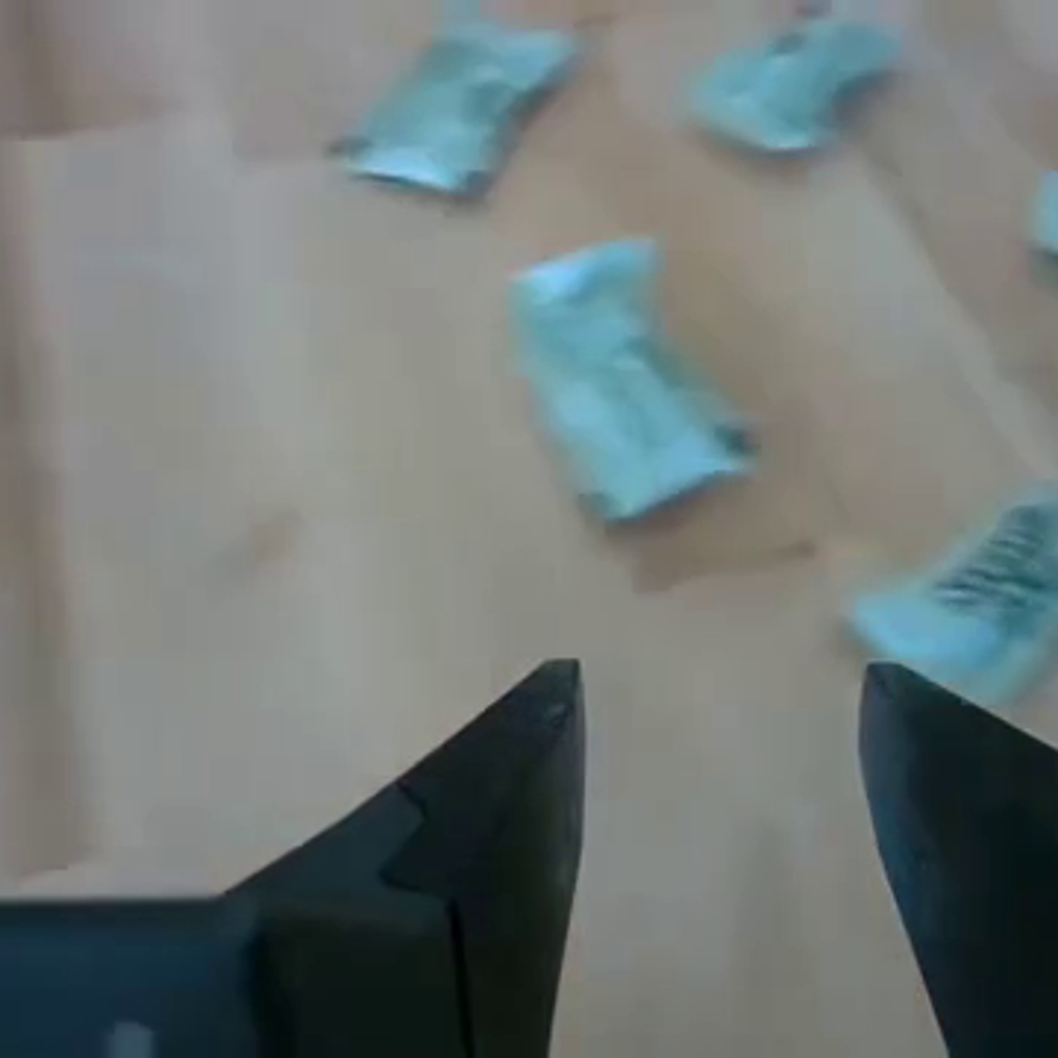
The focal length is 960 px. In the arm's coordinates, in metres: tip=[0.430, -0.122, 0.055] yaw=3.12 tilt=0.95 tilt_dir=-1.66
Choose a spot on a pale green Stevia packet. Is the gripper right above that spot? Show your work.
Pale green Stevia packet: at (648, 430)
Where the gripper would land: (685, 817)
Offset right in the image ~ -0.006 m
Offset up in the image ~ 0.064 m
Image right, in the arm's axes = (cos(yaw), sin(yaw)) = (cos(3.12), sin(3.12)) = (-1.000, 0.022)
Image up, in the arm's axes = (-sin(yaw), cos(yaw)) = (-0.022, -1.000)
Move = offset right * image right + offset up * image up = -0.006 * (-1.000, 0.022) + 0.064 * (-0.022, -1.000) = (0.005, -0.064) m
Goal = tip + move = (0.430, -0.122) + (0.005, -0.064) = (0.435, -0.186) m
Length of the move = sqrt(0.005**2 + (-0.064)**2) = 0.064 m
Lined up (within 0.02 m)? 0.064 >= 0.02, so no
